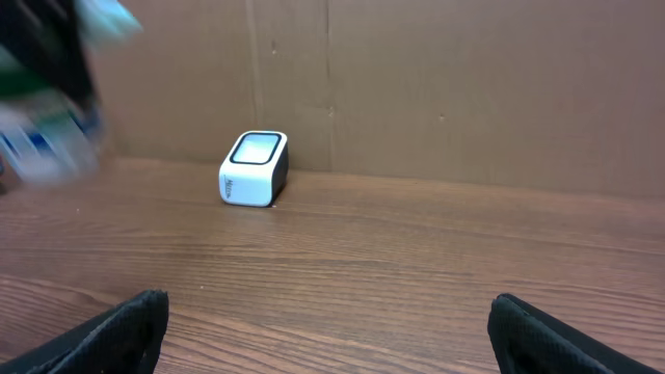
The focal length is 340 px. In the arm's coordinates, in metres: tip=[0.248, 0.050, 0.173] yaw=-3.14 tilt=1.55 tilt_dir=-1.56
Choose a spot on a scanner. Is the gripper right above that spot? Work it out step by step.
Scanner: at (253, 168)
Where the gripper would land: below the picture
Gap right in the picture ≈ -0.125 m
Gap up in the picture ≈ 0.410 m
Picture right, in the arm's axes = (cos(yaw), sin(yaw)) = (cos(-3.14), sin(-3.14)) = (-1.000, -0.002)
Picture up, in the arm's axes = (-sin(yaw), cos(yaw)) = (0.002, -1.000)
Move = gap right × picture right + gap up × picture up = -0.125 × (-1.000, -0.002) + 0.410 × (0.002, -1.000) = (0.126, -0.410) m
Target = tip + move = (0.248, 0.050) + (0.126, -0.410) = (0.374, -0.360) m
Distance to move = √(0.126² + (-0.410)²) = 0.429 m
Lined up (within 0.02 m)? 0.429 ≥ 0.02, so no
